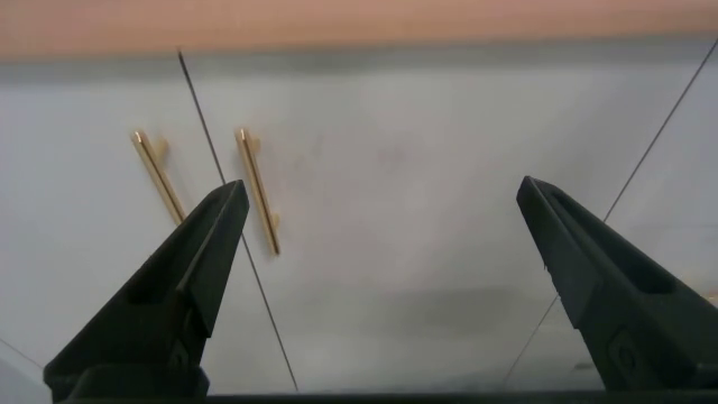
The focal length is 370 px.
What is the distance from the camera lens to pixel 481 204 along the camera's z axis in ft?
1.25

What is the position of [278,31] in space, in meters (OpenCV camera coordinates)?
(-0.051, -0.115, 0.239)

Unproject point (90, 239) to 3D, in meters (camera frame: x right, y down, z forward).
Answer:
(-0.288, 0.035, 0.390)

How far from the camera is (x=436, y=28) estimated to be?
0.795 feet

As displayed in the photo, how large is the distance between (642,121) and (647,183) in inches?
3.73

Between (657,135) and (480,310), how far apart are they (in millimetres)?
326

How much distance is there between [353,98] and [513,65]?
12.2 cm

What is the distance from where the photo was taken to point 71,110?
27.8cm

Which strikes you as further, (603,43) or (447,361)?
(447,361)

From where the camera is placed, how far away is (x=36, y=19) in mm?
247

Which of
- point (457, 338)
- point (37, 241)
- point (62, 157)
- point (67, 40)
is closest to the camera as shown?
point (67, 40)

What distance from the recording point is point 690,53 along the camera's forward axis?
0.883 feet

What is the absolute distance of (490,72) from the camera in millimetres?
273

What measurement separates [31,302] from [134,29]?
0.44 metres

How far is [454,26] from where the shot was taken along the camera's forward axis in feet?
0.80

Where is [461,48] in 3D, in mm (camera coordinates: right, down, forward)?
(75, -112, 258)

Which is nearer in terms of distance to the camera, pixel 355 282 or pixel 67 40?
pixel 67 40

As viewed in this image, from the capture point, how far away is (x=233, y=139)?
1.000ft

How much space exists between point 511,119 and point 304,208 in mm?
208

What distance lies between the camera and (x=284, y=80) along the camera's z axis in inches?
10.56

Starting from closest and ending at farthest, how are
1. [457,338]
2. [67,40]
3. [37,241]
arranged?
[67,40], [37,241], [457,338]

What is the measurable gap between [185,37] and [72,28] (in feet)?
0.25

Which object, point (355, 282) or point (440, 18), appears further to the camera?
point (355, 282)
